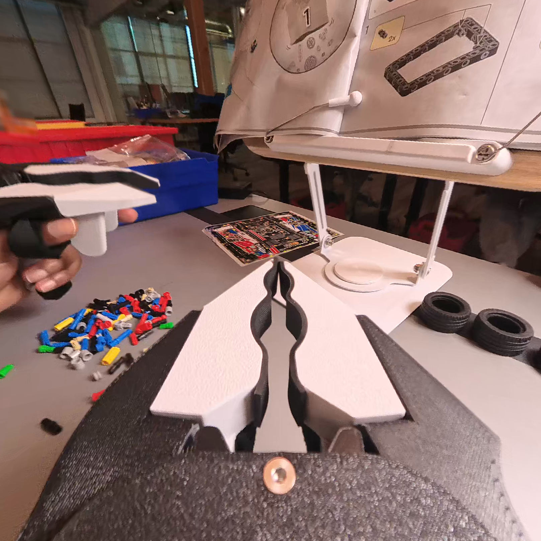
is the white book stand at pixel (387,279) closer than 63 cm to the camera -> Yes.
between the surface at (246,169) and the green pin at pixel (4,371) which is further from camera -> The surface at (246,169) is deeper.
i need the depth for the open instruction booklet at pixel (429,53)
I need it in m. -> About 0.196 m from the camera.
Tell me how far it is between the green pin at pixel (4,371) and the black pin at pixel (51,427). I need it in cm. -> 8.5 cm or so.
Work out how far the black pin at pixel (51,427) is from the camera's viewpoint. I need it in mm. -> The black pin at pixel (51,427) sits about 187 mm away.
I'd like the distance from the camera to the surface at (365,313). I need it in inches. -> Depth: 11.1 in.
